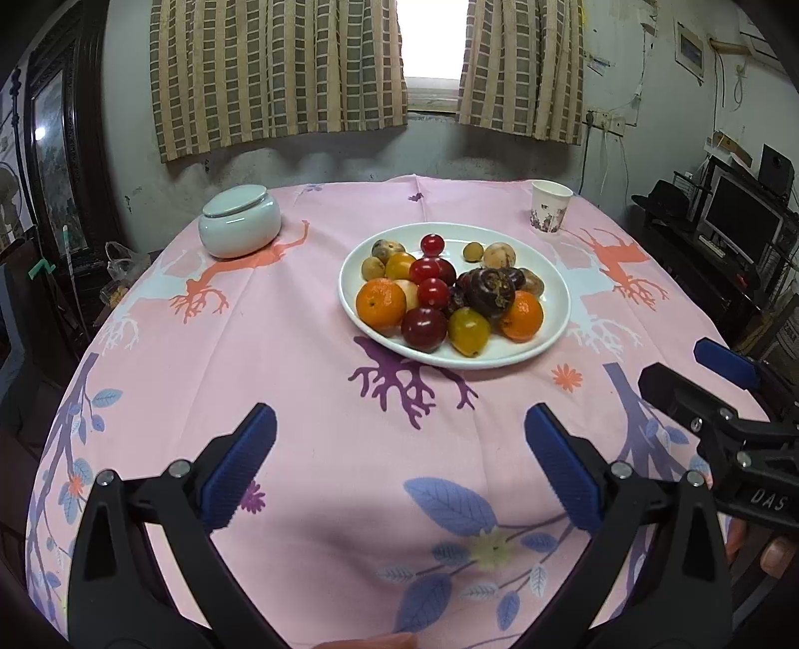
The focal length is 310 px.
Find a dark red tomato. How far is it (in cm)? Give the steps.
Location: (423, 325)
Endpoints: (402, 324), (446, 333)
Span in pixels = sqrt((446 - 402)^2 + (333 - 324)^2) = 45 px
Real span: about 3.9 cm
Depth = focal length * real span / span in pixels = 310 * 3.9 / 45 = 26.9 cm
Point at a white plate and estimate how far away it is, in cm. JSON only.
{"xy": [409, 237], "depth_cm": 40.7}
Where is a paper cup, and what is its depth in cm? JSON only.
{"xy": [550, 196], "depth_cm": 41.3}
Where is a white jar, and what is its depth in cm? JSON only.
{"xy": [239, 219], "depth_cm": 38.4}
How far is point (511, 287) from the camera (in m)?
0.257
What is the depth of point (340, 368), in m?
0.272
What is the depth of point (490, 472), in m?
0.200
